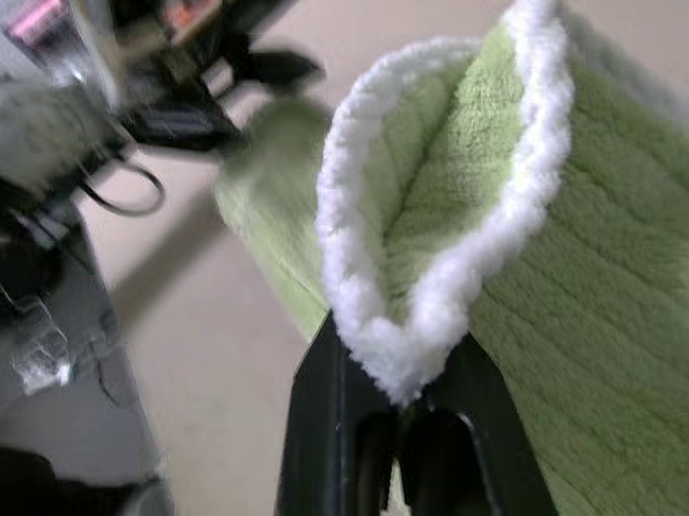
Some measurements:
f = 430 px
Depth reading at the surface at (359, 320)?
A. 62 mm
B. 31 mm
A. 62 mm
Let me know the depth of the surface at (584, 403).
A. 84 mm
B. 39 mm
C. 180 mm
A. 84 mm
Depth reading at the surface at (445, 220)?
A. 39 mm
B. 82 mm
B. 82 mm
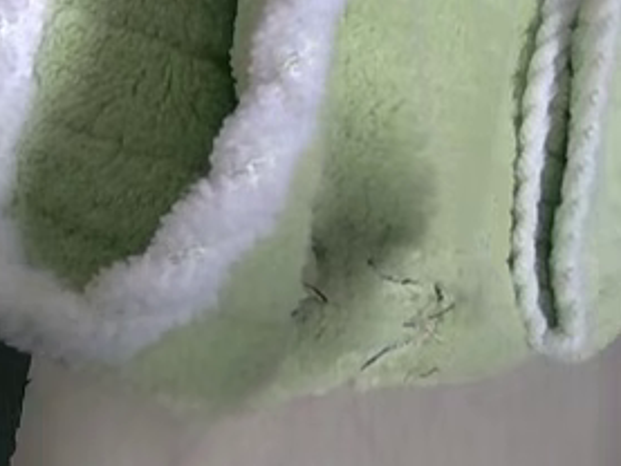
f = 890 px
Depth reading at the surface at (66, 57)?
A. 91 mm
B. 49 mm
A. 91 mm
Let me know the depth of the surface at (261, 209).
A. 329 mm
B. 166 mm
C. 655 mm
D. 83 mm
D. 83 mm
Depth reading at the surface at (512, 189)?
A. 411 mm
B. 212 mm
C. 110 mm
D. 57 mm
B. 212 mm
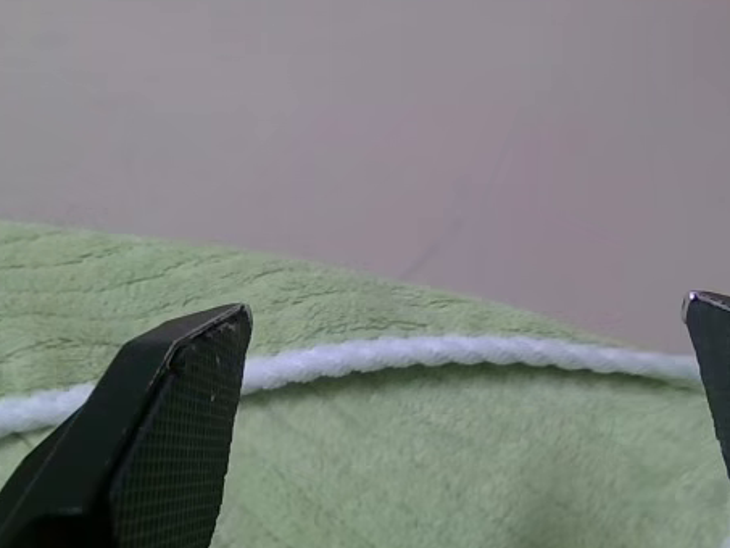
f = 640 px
Depth reading at the surface at (194, 445)?
A. 293 mm
B. 78 mm
C. 151 mm
D. 40 mm
B. 78 mm
Let me know the depth of the surface at (708, 387).
A. 60 mm
B. 91 mm
C. 40 mm
B. 91 mm
Depth reading at the surface at (408, 400)?
A. 175 mm
B. 267 mm
A. 175 mm
